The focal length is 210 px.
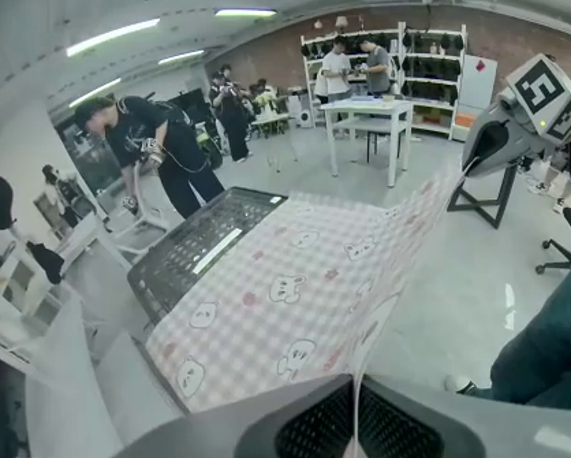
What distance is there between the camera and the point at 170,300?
0.581 metres

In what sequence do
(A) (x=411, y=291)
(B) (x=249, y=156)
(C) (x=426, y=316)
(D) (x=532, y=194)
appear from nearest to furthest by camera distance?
(C) (x=426, y=316) → (A) (x=411, y=291) → (D) (x=532, y=194) → (B) (x=249, y=156)

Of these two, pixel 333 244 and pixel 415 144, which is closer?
pixel 333 244

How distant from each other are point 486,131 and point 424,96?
3919 mm

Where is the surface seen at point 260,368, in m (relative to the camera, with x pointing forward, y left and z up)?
(0.333, 0.059, -0.247)

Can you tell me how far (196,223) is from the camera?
88.3 cm

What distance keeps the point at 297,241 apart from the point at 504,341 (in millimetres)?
1176

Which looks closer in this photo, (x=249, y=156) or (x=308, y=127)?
(x=249, y=156)

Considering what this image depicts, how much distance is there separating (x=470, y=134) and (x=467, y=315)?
1.065 meters

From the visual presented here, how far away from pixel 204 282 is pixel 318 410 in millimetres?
589

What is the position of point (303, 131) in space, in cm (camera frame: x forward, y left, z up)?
(436.3, -31.0, 205.5)

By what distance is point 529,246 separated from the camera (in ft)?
2.914

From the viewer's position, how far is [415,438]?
0.039 meters

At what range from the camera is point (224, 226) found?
79.2 cm

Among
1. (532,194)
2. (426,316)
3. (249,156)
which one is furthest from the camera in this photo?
(249,156)

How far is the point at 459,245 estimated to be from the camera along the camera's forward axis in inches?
44.44

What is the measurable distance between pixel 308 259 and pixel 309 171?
225.5cm

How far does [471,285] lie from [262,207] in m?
1.246

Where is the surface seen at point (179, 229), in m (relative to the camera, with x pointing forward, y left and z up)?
(0.897, 0.450, 0.011)

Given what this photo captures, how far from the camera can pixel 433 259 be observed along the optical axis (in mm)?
1119

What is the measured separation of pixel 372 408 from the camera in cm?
6.4

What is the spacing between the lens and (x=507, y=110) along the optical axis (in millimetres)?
165

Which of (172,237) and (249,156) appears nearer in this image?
(172,237)
